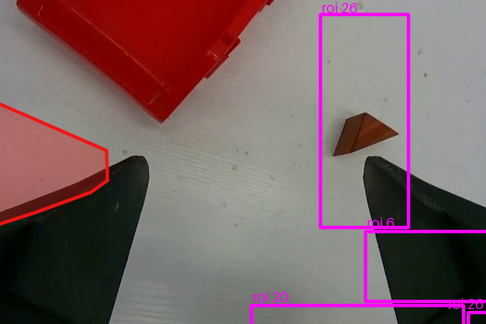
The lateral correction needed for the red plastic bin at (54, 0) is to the left.
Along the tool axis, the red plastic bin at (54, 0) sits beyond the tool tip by 12.5 centimeters.
